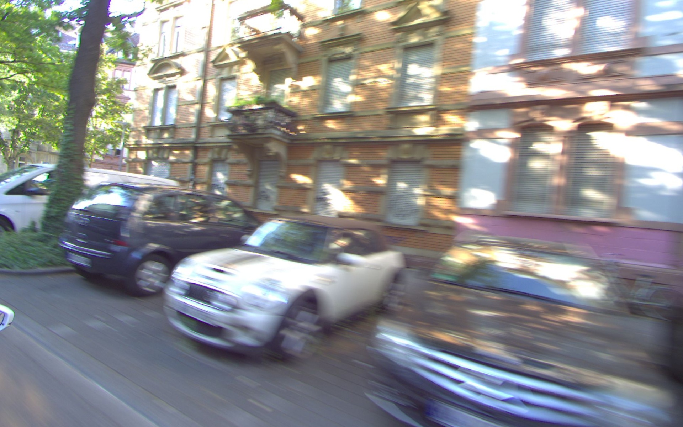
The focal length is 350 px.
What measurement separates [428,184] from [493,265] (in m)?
6.27

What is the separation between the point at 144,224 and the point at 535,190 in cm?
862

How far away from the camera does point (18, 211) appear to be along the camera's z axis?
22.7ft

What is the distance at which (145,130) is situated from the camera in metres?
17.5

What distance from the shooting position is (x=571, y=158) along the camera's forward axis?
8492mm

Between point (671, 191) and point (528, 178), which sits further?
point (528, 178)

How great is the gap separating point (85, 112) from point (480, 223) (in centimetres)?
909

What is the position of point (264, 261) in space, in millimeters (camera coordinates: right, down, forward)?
(-881, 410, 3925)

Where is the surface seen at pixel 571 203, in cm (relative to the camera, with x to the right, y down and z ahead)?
(550, -45, 844)

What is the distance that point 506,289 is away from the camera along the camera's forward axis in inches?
129

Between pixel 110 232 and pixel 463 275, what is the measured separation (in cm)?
470

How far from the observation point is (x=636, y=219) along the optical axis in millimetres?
7698

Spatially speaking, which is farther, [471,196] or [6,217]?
[471,196]

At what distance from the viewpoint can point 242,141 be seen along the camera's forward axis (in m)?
13.3

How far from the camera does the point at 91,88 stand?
6.52m

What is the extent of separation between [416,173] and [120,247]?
8.04 metres

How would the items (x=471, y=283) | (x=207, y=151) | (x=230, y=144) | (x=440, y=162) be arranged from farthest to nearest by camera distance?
(x=207, y=151), (x=230, y=144), (x=440, y=162), (x=471, y=283)

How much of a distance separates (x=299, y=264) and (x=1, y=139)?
1826 inches

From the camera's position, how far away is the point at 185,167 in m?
16.0

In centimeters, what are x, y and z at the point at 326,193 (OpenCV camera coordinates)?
(-57, -100, 1226)

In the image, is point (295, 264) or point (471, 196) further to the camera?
point (471, 196)

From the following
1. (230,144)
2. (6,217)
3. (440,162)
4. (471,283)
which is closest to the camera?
(471,283)

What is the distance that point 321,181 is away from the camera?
12.4 metres
